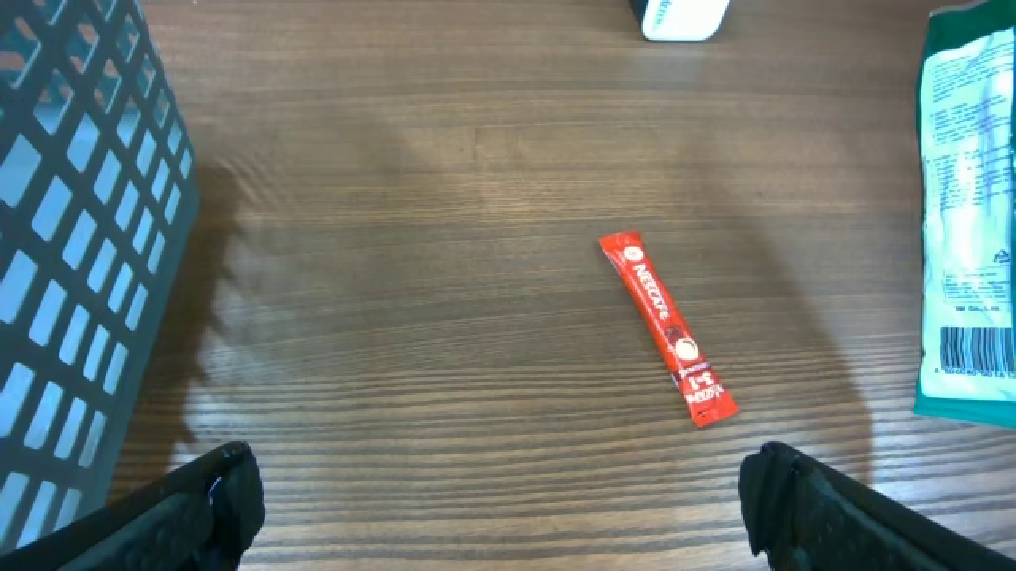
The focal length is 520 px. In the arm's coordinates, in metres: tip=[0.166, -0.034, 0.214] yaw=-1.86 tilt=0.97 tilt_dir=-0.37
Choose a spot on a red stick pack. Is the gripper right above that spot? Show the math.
Red stick pack: at (710, 402)
Spot straight below the gripper: (458, 540)
Gap right in the image ≈ 0.164 m
Gap up in the image ≈ 0.085 m
Image right, in the arm's axes = (cos(yaw), sin(yaw)) = (cos(-1.86), sin(-1.86)) = (-0.285, -0.958)
Image up, in the arm's axes = (-sin(yaw), cos(yaw)) = (0.958, -0.285)
Move = gap right × image right + gap up × image up = 0.164 × (-0.285, -0.958) + 0.085 × (0.958, -0.285) = (0.035, -0.181) m
Goal = tip + move = (0.166, -0.034) + (0.035, -0.181) = (0.201, -0.215) m
Length of the move = √(0.035² + (-0.181)²) = 0.184 m
Lined up (within 0.02 m)? 0.184 ≥ 0.02, so no
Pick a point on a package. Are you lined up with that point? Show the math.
Package: at (964, 81)
Spot straight below the gripper: (458, 540)
Gap right in the image ≈ 0.261 m
Gap up in the image ≈ 0.222 m
Image right, in the arm's axes = (cos(yaw), sin(yaw)) = (cos(-1.86), sin(-1.86)) = (-0.285, -0.958)
Image up, in the arm's axes = (-sin(yaw), cos(yaw)) = (0.958, -0.285)
Move = gap right × image right + gap up × image up = 0.261 × (-0.285, -0.958) + 0.222 × (0.958, -0.285) = (0.138, -0.313) m
Goal = tip + move = (0.166, -0.034) + (0.138, -0.313) = (0.304, -0.347) m
Length of the move = √(0.138² + (-0.313)²) = 0.342 m
Lined up (within 0.02 m)? 0.342 ≥ 0.02, so no
